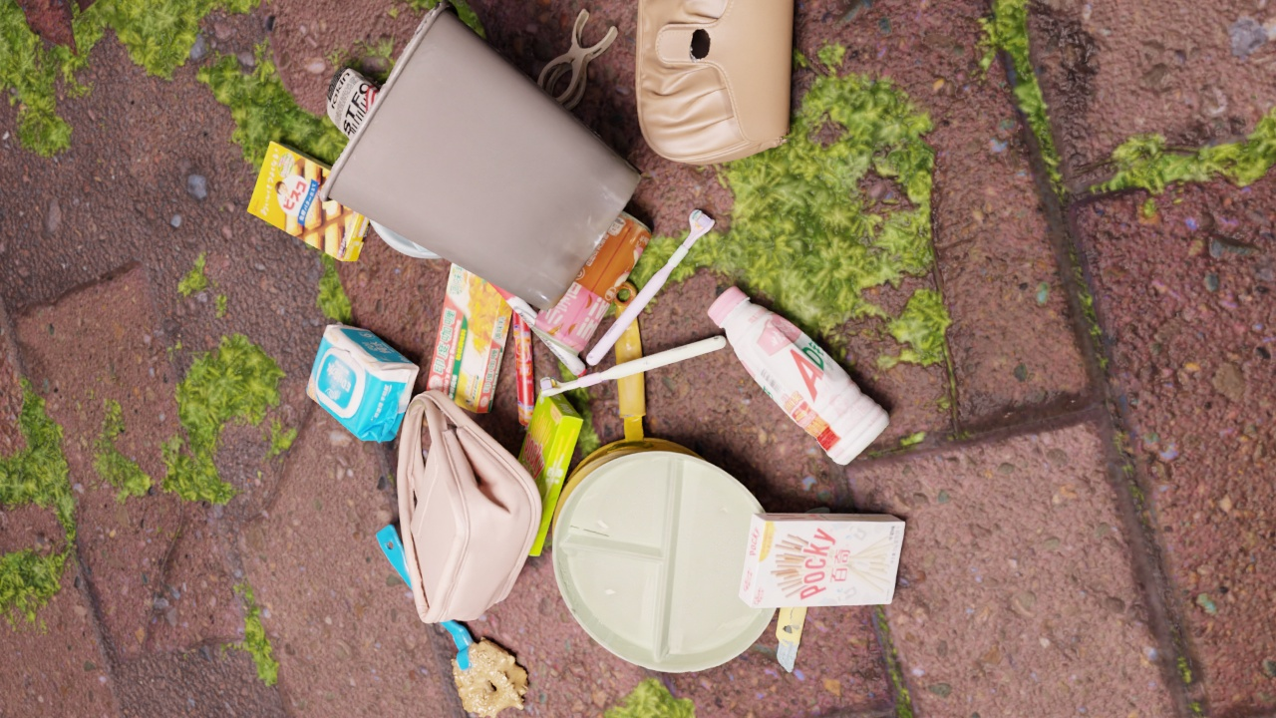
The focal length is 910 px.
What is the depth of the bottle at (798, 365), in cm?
87.6
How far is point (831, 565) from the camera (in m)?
0.847
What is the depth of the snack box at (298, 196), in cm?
103.4
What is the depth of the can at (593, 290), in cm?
91.6
